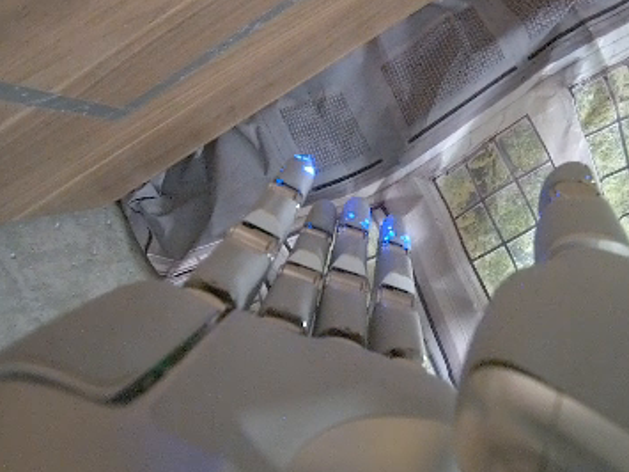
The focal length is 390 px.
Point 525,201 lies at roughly 53.3 cm from the camera.
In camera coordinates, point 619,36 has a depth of 49.6 cm.
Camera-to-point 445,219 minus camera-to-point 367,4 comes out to 12.5 cm.
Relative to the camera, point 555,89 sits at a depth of 51.9 cm.
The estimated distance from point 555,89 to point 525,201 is 15.2 cm.
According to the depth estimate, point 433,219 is 61.2 cm from the camera.
